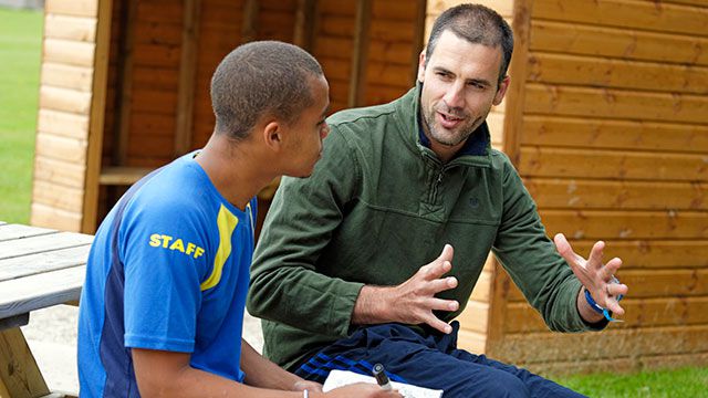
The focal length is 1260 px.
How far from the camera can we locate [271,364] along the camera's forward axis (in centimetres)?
303

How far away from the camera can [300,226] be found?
10.7 ft

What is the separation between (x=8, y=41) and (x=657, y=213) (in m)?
23.6

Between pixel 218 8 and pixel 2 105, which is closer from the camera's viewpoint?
pixel 218 8

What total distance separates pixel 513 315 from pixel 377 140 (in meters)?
3.07

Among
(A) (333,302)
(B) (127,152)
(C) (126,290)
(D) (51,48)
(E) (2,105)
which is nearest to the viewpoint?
(C) (126,290)

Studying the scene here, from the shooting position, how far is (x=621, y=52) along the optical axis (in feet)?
21.3

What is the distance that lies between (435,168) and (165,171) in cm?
107

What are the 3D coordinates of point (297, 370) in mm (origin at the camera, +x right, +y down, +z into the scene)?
(-151, 455, 3320)

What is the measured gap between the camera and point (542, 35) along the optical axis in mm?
6172

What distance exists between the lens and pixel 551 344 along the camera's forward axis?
650cm

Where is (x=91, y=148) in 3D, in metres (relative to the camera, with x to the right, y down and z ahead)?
(-1.68, -0.32, 8.03)

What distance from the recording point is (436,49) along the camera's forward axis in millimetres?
3514

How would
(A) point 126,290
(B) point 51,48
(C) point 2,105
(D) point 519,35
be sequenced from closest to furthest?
(A) point 126,290
(D) point 519,35
(B) point 51,48
(C) point 2,105

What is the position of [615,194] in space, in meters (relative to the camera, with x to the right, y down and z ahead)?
(1.37, -0.03, 6.59)

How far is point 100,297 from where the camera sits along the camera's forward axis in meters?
2.61

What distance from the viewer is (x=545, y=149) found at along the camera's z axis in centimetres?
629

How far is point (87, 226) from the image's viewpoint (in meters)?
8.07

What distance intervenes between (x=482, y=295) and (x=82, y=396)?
146 inches

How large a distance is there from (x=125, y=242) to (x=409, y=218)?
1.11 metres

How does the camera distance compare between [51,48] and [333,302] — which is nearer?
[333,302]

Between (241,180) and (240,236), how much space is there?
118 millimetres
